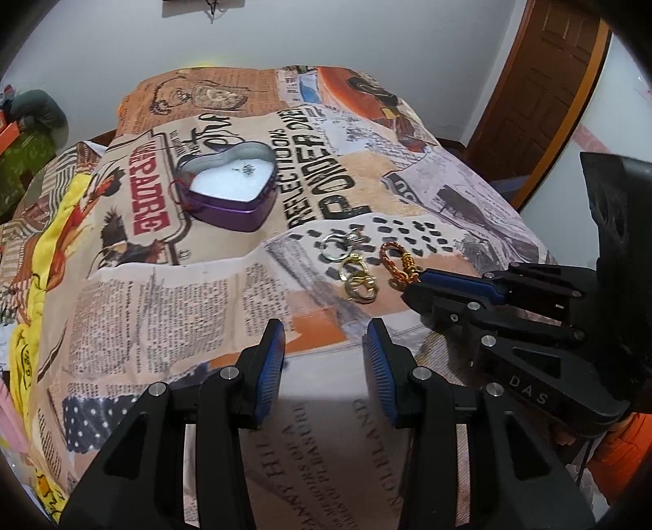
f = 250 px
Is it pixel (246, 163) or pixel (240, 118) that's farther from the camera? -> Pixel (240, 118).
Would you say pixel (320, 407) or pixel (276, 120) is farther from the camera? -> Pixel (276, 120).
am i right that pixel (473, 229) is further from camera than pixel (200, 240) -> Yes.
